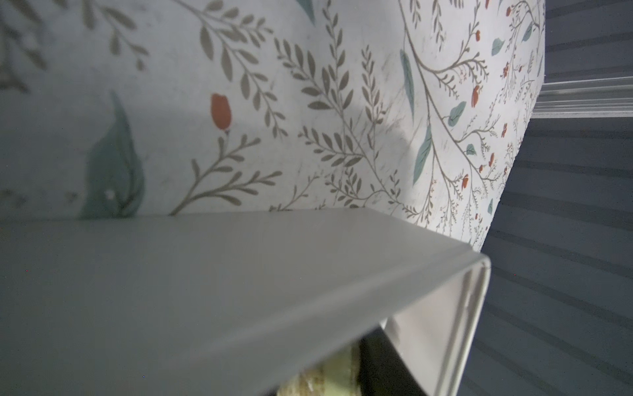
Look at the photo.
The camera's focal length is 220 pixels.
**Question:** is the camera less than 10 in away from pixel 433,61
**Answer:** yes

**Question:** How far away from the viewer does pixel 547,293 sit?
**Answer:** Approximately 320 mm.

